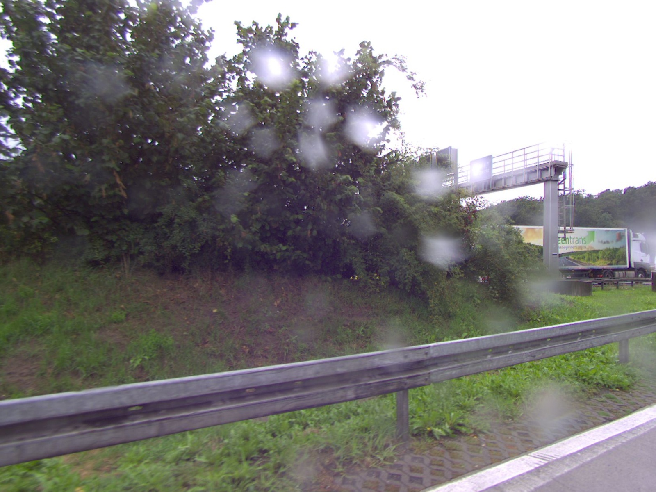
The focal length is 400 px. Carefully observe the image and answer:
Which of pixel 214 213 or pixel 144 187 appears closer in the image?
pixel 214 213

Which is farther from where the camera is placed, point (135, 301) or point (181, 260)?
point (181, 260)

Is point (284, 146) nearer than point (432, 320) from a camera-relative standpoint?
Yes

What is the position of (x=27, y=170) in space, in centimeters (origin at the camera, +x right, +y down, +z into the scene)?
(-405, -98, 546)

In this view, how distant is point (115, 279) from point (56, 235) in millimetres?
1399

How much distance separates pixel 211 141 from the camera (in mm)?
6776

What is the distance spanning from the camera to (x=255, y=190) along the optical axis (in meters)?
6.88

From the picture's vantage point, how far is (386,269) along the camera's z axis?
30.4 feet

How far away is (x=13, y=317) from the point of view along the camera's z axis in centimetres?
469

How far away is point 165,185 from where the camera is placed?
6231mm

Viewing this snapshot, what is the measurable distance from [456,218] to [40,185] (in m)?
7.21

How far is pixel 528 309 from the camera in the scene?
870 centimetres

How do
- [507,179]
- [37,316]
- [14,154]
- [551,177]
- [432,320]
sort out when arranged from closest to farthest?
[37,316] → [14,154] → [432,320] → [551,177] → [507,179]

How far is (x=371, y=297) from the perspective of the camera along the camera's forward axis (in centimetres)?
751

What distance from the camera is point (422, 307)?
7552 mm

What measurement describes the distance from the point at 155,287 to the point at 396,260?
4.27 m

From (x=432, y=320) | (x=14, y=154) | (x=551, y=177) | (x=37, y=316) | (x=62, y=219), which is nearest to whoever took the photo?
(x=37, y=316)

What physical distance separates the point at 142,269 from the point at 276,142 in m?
2.81

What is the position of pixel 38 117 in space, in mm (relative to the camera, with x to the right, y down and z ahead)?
(-4165, -1768, 5818)

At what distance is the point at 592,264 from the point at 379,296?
2805 centimetres

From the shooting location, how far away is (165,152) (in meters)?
5.94

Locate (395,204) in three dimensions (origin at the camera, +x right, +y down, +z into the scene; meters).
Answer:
(1.26, -0.75, 7.54)

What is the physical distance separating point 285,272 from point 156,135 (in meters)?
3.06
